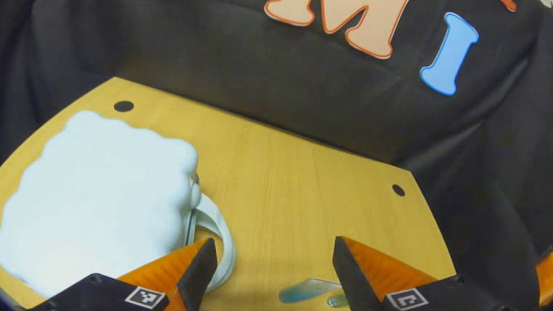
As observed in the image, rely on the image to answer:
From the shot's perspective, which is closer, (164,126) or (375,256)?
(375,256)

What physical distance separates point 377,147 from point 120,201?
749mm

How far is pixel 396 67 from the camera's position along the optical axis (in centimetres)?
53.4

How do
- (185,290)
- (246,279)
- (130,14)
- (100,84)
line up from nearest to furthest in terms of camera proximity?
(185,290), (246,279), (130,14), (100,84)

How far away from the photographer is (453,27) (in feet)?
1.355

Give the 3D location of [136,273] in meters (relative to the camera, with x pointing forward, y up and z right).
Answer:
(0.089, -0.070, -0.072)

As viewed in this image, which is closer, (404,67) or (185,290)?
(185,290)

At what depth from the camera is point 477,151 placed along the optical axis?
24.57 inches

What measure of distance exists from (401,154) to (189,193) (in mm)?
747

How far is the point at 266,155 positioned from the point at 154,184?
416 mm

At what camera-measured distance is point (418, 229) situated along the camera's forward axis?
2.012 feet

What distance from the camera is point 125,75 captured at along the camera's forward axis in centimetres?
59.5

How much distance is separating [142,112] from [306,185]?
50.4cm

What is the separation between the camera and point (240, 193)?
497 millimetres

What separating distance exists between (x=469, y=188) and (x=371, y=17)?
2.365 feet

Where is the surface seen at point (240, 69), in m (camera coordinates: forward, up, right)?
(0.577, 0.259, -0.098)

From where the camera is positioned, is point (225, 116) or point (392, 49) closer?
point (392, 49)

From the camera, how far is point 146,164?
9.50 inches

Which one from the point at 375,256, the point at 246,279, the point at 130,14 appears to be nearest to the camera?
the point at 375,256

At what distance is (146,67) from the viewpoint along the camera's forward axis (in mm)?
580

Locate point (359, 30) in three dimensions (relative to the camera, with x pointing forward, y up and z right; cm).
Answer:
(46.7, 34.5, 20.4)

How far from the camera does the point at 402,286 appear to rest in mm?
80

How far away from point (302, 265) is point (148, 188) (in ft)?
1.106
